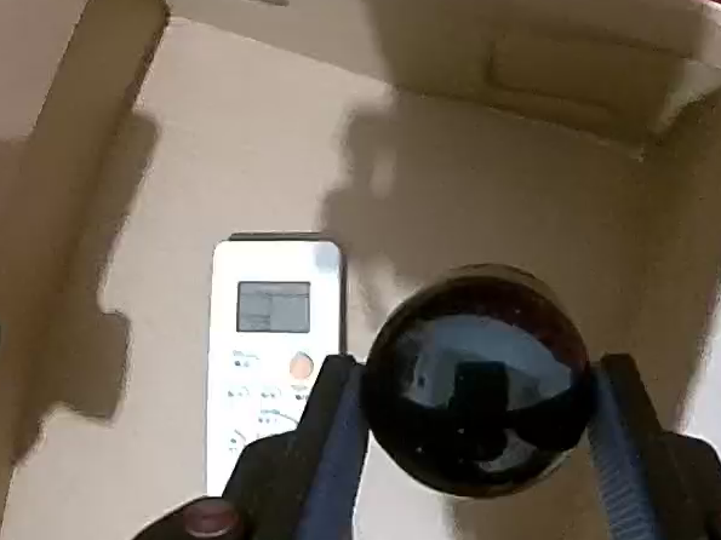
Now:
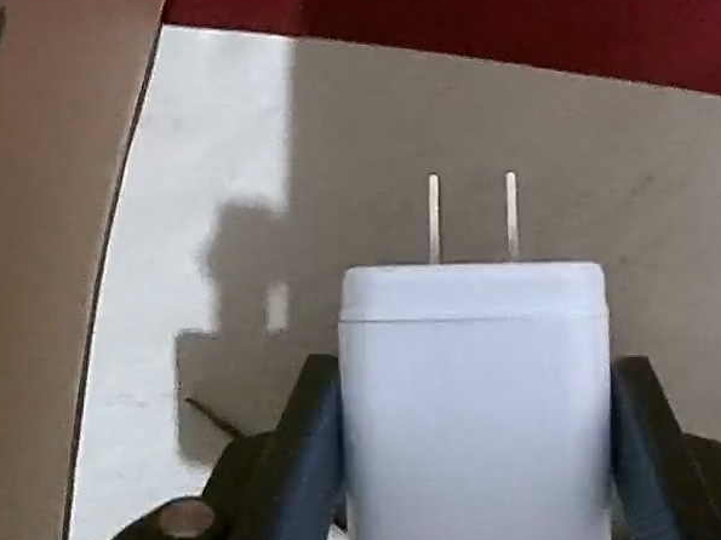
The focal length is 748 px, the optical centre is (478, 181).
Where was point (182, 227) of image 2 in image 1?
hidden
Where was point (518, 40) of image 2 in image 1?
out of view
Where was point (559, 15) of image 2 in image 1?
out of view
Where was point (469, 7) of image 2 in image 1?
out of view
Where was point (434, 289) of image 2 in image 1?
out of view
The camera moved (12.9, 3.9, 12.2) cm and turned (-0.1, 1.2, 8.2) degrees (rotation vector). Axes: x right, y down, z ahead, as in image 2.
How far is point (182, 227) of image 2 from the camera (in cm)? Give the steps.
In image 1: hidden, so can't triangulate
Depth ≈ 14.3 cm
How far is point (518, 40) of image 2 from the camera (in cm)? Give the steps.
In image 1: out of view, so can't triangulate
Depth ≈ 15.1 cm
